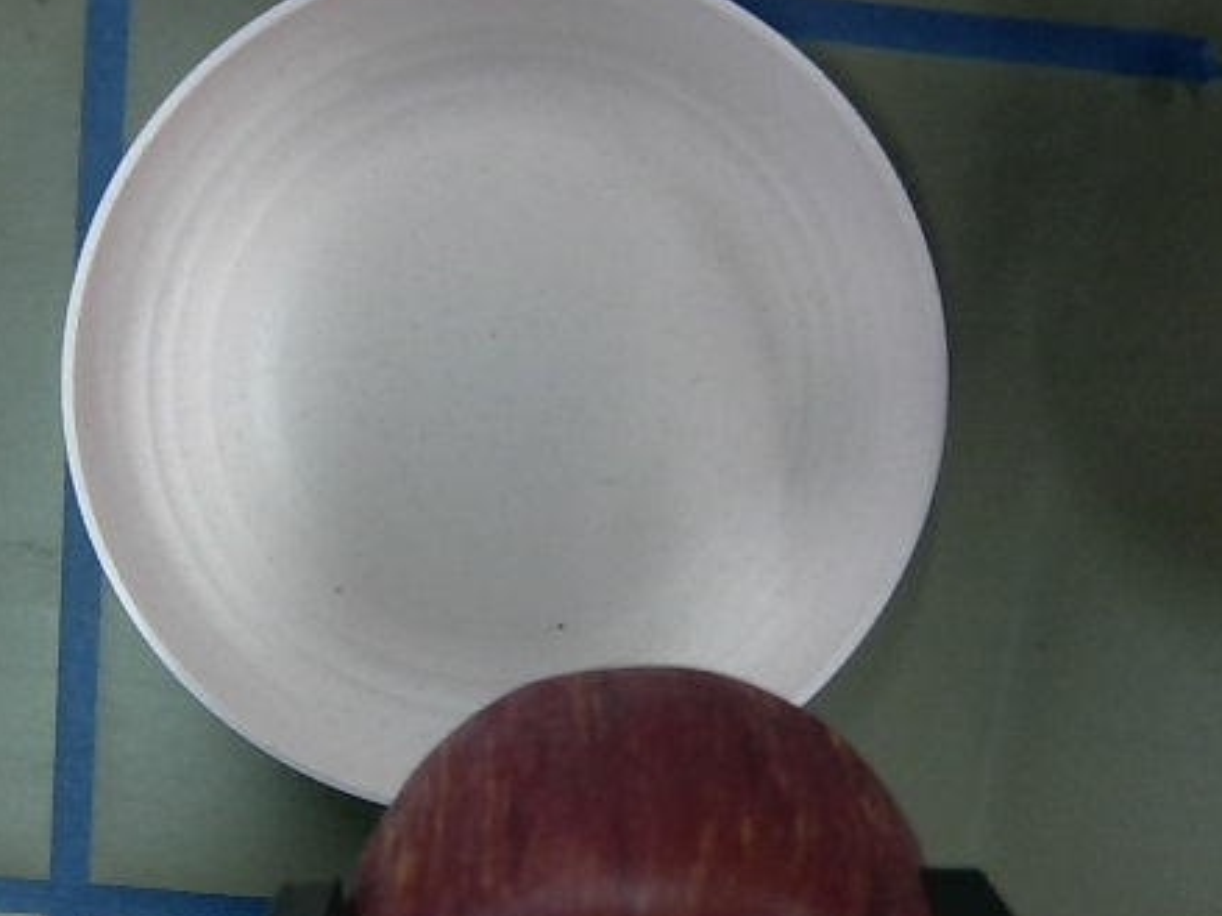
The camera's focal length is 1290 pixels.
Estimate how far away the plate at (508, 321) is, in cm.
29.2
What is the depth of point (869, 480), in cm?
30.6
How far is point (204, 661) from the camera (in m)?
0.310
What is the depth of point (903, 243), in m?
0.290
